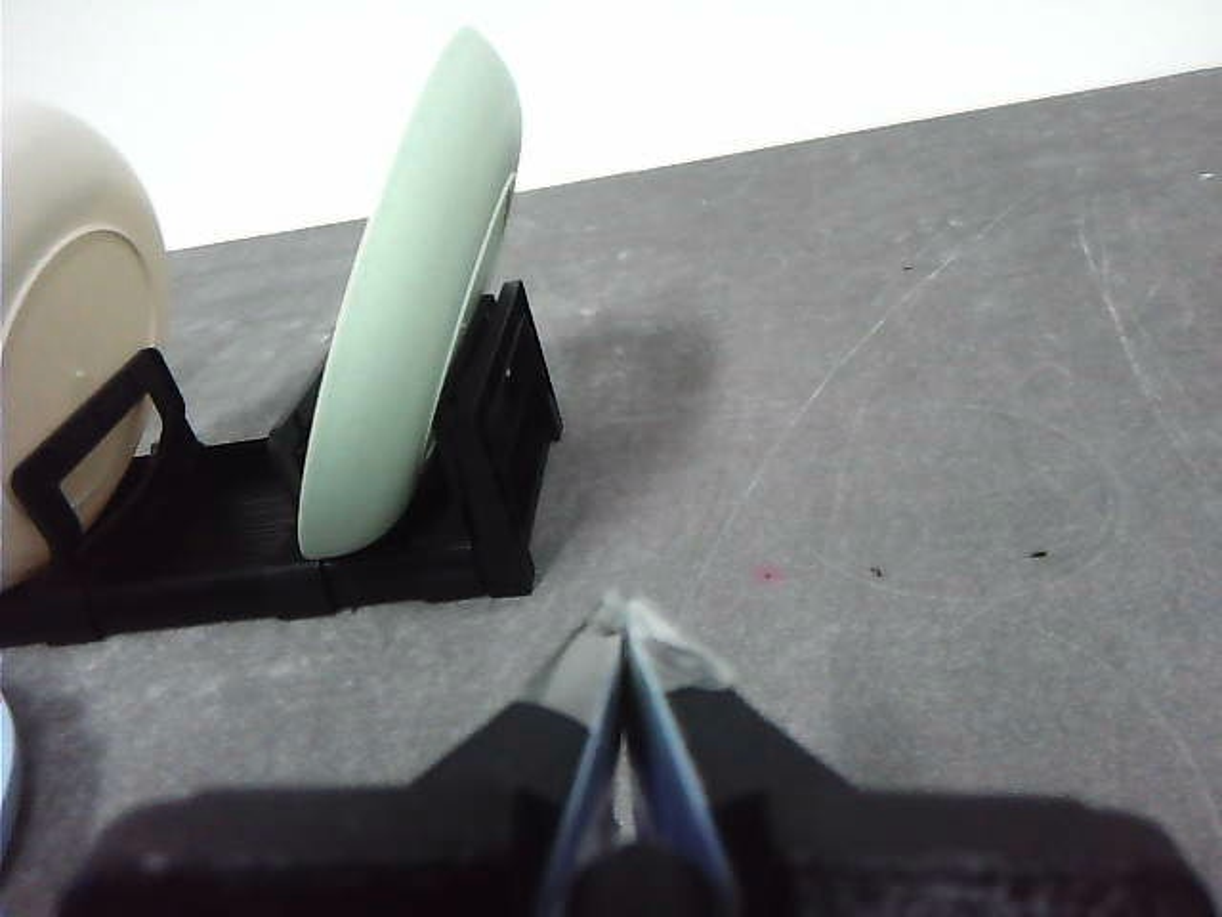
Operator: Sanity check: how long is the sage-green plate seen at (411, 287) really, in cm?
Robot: 17.5cm
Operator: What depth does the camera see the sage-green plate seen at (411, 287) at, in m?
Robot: 0.235m
